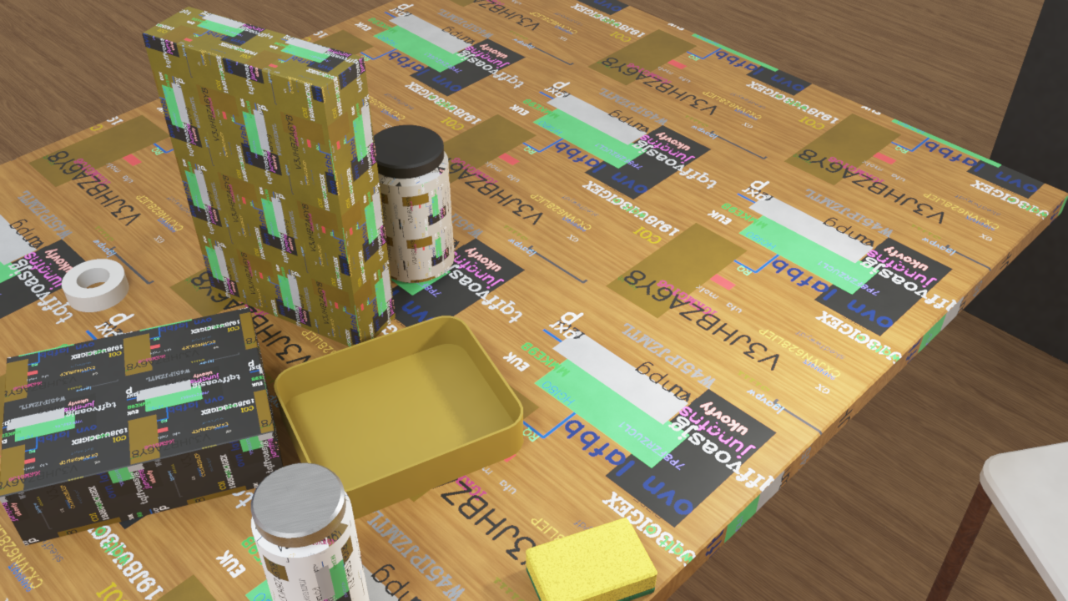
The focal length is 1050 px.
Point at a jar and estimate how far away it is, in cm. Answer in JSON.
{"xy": [415, 202], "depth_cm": 99.7}
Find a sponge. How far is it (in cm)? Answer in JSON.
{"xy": [592, 566], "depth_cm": 79.0}
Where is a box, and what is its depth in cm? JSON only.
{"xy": [135, 425], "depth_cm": 84.5}
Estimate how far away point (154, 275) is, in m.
1.08
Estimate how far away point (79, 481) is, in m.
0.81
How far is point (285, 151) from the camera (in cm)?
87.2
